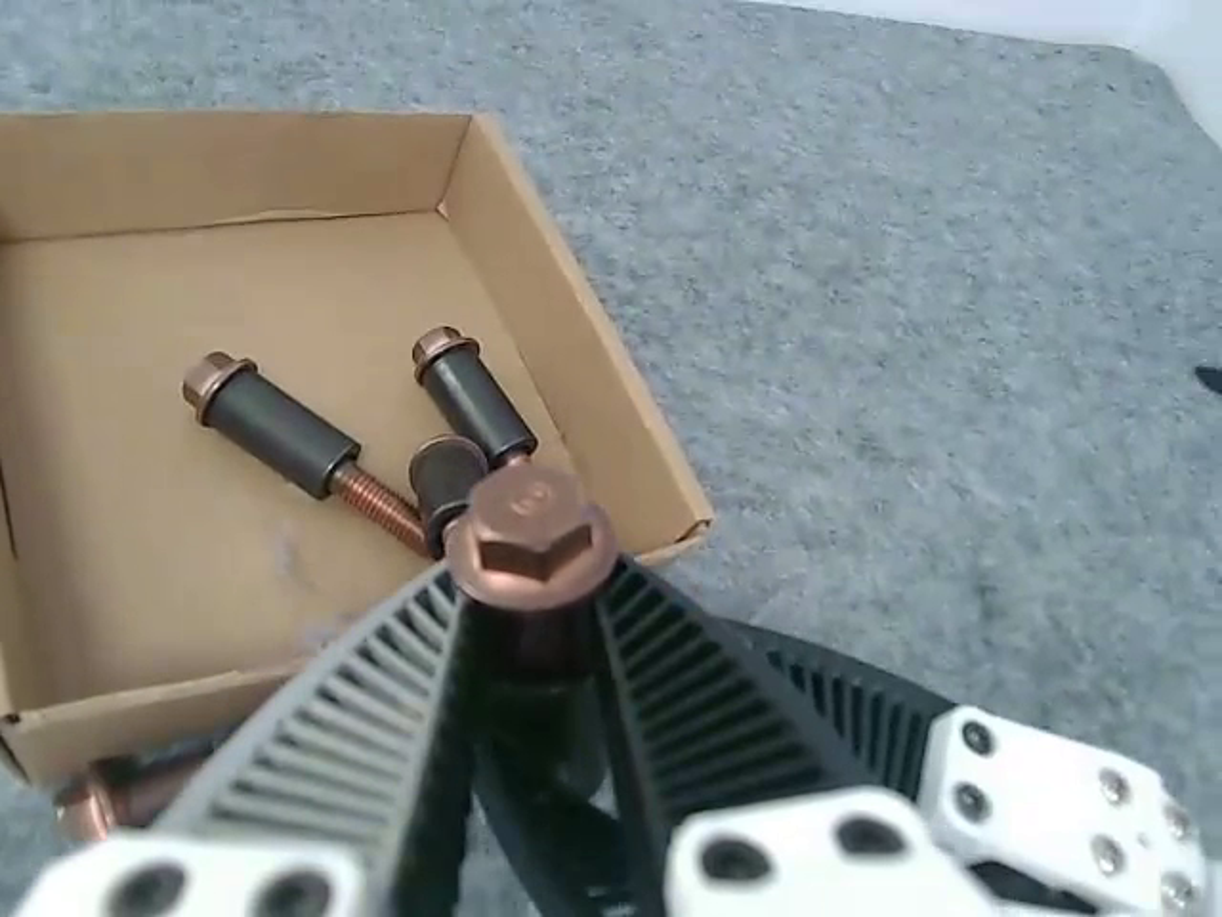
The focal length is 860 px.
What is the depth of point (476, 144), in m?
0.261
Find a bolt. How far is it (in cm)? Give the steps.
Location: (537, 535)
Edges: (469, 594), (584, 494)
Apparent size = sqrt((584 - 469)^2 + (594 - 494)^2) = 152 px
Actual size: about 1.9 cm
Depth = focal length * actual size / apparent size = 860 * 1.9 / 152 = 10.8 cm
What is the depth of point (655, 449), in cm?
21.9
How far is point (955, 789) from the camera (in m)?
0.120
